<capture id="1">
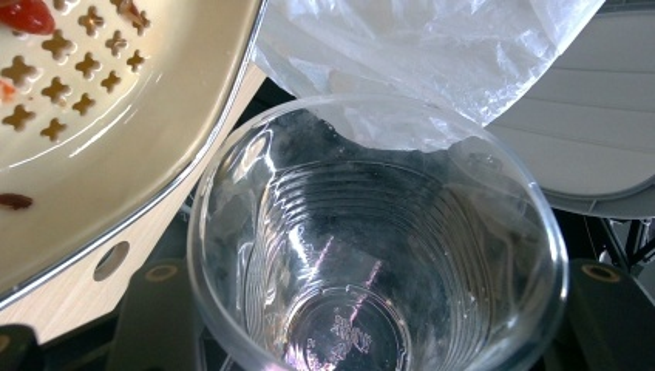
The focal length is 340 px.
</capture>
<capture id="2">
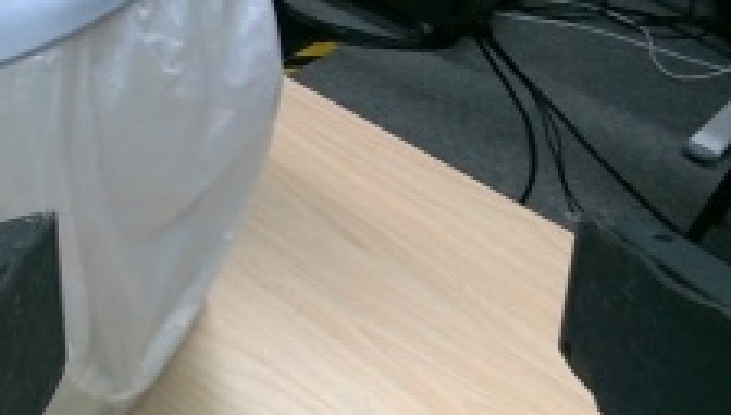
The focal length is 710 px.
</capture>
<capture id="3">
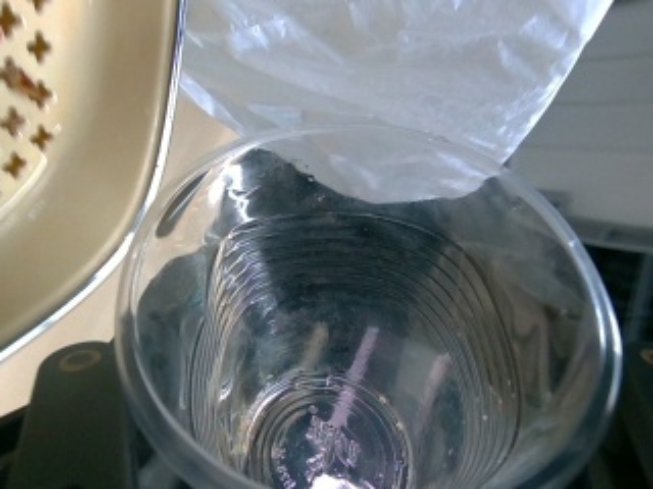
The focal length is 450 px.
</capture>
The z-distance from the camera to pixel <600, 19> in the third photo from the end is thirty centimetres.
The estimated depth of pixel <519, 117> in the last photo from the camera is seventeen centimetres.
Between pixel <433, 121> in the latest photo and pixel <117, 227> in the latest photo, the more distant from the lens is pixel <433, 121> in the latest photo.
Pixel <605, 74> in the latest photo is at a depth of thirty centimetres.
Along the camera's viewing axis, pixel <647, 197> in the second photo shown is one hundred fifty-seven centimetres out.
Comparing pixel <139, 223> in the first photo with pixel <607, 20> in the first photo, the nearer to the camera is pixel <607, 20> in the first photo.
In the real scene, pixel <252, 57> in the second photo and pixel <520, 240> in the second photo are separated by thirty centimetres, point to point.
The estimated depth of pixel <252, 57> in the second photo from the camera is twenty-six centimetres.
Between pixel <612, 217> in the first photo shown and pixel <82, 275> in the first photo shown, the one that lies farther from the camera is pixel <82, 275> in the first photo shown.
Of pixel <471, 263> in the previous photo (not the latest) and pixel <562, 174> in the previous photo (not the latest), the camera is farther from pixel <562, 174> in the previous photo (not the latest).
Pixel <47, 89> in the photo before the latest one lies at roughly nineteen centimetres from the camera.
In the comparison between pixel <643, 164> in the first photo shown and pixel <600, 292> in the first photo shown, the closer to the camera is pixel <600, 292> in the first photo shown.
